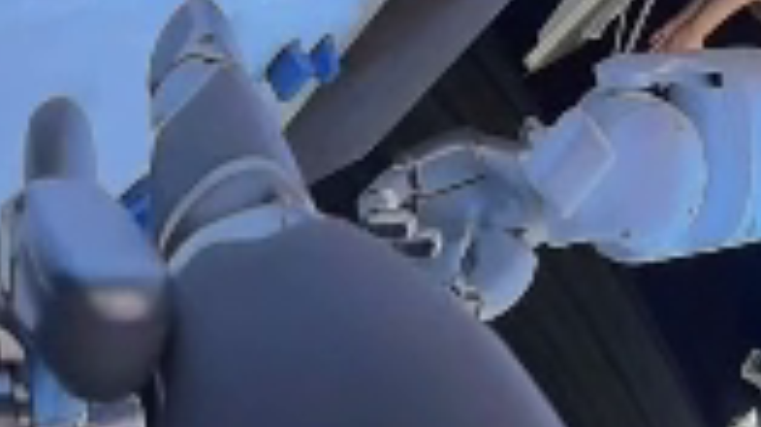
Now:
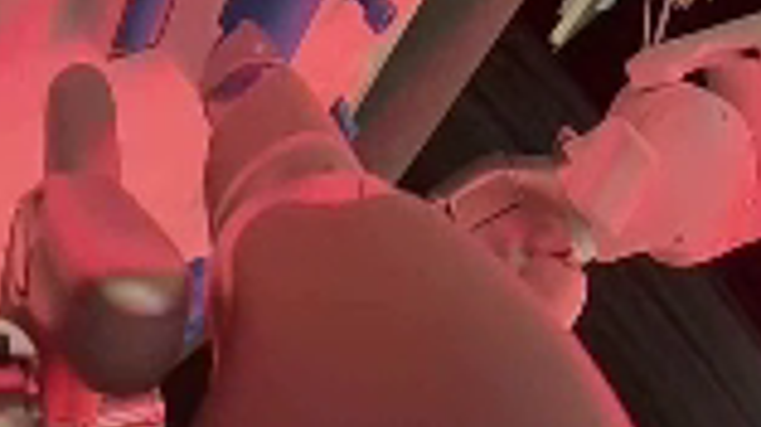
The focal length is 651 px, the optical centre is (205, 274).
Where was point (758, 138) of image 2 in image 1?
[710, 158]
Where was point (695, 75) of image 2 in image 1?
[659, 88]
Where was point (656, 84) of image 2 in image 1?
[621, 89]
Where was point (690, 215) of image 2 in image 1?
[639, 215]
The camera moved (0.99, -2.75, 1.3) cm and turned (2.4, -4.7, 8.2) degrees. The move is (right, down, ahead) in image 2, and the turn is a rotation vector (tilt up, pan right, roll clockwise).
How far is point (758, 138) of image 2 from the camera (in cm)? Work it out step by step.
Match in image 1: (710, 158)
Lens distortion: too large to triangulate
Depth ≈ 31.4 cm
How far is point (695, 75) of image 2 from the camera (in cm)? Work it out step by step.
Match in image 1: (659, 88)
Lens distortion: too large to triangulate
Depth ≈ 34.3 cm
